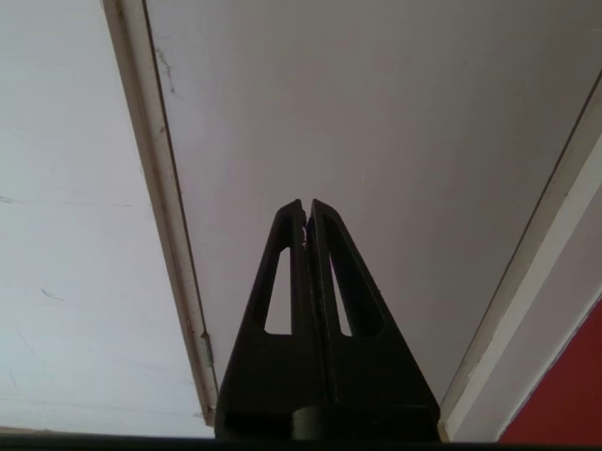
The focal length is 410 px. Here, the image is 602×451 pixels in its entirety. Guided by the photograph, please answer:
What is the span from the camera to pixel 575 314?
669mm

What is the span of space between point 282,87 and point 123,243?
0.347m

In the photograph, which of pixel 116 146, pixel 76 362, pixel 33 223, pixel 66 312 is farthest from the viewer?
pixel 76 362

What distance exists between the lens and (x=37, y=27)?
43.0cm

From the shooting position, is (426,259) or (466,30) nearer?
(466,30)

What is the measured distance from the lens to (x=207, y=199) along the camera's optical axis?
60.2 centimetres

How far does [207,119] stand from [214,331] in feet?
1.477

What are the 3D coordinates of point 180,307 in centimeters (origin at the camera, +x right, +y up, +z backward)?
(-22.2, -15.0, -73.4)

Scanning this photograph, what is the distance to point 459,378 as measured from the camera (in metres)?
0.865

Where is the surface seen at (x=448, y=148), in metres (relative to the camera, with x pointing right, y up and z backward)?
(0.192, 0.100, -0.544)

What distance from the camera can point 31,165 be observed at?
1.766 feet

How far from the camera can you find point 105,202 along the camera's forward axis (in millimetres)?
573

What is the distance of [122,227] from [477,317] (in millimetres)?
627

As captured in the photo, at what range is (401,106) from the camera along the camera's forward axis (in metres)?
0.510

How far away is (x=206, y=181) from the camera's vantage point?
0.583 m

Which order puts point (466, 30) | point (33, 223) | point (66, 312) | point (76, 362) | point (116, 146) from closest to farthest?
point (466, 30)
point (116, 146)
point (33, 223)
point (66, 312)
point (76, 362)

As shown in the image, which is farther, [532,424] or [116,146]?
[532,424]

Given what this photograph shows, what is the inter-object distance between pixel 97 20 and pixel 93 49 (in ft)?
0.107

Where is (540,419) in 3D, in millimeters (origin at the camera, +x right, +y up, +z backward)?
(440, -359, -771)

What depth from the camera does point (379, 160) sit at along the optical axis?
1.826 ft

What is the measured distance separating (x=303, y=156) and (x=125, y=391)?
72.1cm

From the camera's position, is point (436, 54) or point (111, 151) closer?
point (436, 54)

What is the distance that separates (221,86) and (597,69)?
43.0cm
